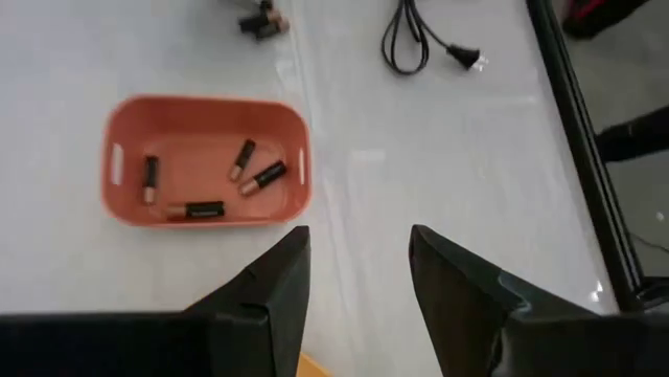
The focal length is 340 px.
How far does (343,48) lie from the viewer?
0.39m

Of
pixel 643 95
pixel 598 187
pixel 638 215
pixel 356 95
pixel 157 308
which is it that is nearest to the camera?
pixel 157 308

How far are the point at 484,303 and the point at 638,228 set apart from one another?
6.432 feet

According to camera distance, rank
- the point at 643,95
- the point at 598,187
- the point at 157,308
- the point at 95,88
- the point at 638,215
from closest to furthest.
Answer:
the point at 157,308 → the point at 95,88 → the point at 598,187 → the point at 638,215 → the point at 643,95

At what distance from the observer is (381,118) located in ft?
1.24

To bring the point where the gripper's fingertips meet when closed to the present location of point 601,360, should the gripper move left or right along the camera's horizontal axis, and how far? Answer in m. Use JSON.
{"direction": "right", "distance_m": 0.022}

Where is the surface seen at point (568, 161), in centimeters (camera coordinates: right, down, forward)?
(30.2, -3.4, 43.5)

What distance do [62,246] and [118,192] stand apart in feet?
0.24

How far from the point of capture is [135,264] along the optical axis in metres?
0.29

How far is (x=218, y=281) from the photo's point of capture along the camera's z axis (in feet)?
0.98

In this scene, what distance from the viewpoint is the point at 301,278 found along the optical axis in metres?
0.09

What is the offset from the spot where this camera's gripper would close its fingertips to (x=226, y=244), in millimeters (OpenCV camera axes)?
(-107, 32, 199)

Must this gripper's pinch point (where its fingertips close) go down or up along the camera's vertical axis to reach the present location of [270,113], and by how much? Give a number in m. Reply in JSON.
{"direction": "up", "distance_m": 0.084}

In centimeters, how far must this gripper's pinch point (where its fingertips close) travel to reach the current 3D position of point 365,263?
23.5

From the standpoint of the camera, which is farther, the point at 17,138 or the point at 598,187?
the point at 598,187

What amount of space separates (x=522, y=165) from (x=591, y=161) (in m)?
0.10

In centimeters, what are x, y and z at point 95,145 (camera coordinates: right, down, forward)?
(-21.0, -3.8, 30.0)

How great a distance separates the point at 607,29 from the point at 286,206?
2.34 m

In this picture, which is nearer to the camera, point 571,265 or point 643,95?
point 571,265

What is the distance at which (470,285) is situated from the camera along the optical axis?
0.07 metres

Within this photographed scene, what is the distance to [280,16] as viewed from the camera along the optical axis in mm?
365

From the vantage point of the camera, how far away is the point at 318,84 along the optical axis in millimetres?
369

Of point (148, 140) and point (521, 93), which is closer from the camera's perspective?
point (148, 140)

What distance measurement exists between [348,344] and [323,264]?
0.08 metres

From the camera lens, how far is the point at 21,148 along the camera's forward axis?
0.28 m

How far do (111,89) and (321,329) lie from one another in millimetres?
294

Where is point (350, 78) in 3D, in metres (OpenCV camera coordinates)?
(0.020, -0.123, 0.382)
